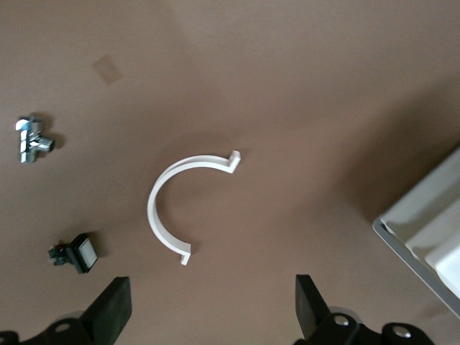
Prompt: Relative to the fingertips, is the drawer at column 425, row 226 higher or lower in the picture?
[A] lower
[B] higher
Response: [B] higher

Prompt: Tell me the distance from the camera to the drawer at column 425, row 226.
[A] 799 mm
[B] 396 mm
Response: [B] 396 mm

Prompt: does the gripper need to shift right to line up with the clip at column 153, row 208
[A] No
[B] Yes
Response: [A] No

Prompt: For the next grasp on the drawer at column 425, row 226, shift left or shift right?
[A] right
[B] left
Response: [A] right

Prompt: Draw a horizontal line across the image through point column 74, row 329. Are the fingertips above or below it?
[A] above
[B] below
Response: [A] above

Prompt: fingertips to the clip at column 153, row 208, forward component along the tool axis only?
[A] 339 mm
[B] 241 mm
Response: [B] 241 mm

